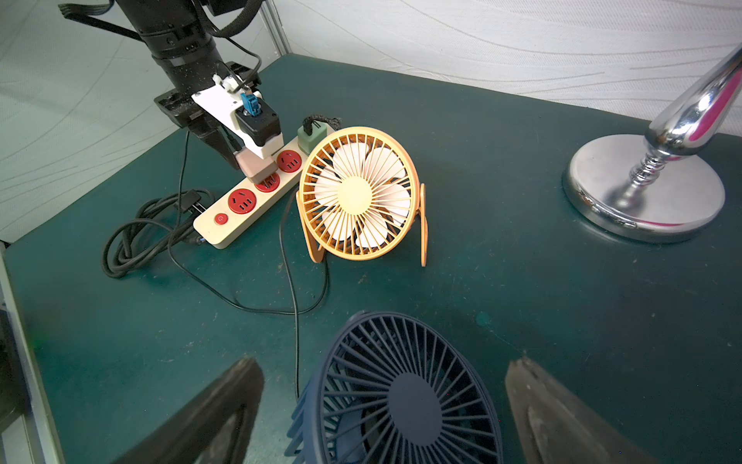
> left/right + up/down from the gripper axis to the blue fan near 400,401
Right: 14mm, down: 74mm
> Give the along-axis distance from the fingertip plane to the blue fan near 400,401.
Around 37mm
